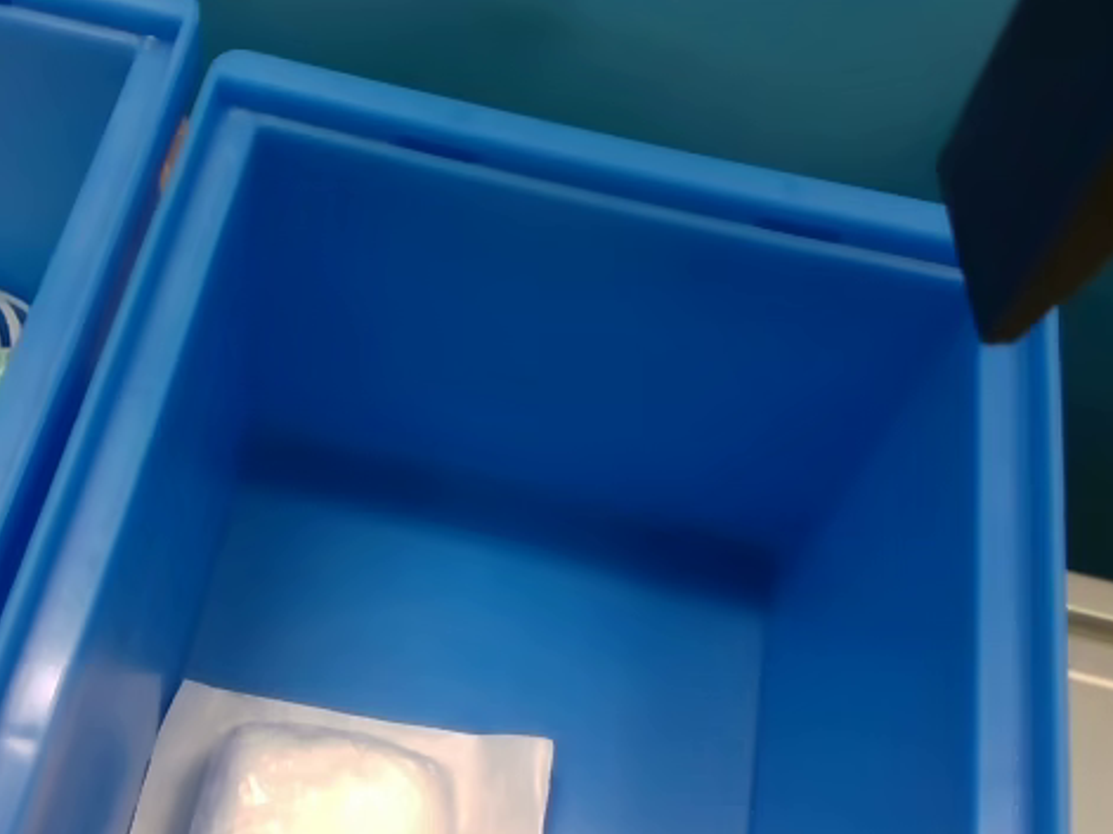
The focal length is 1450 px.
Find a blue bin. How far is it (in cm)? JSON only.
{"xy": [495, 424], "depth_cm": 33.6}
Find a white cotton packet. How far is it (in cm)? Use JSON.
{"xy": [270, 795], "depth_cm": 29.1}
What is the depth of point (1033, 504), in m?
0.24
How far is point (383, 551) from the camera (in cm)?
35.9
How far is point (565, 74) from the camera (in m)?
0.37
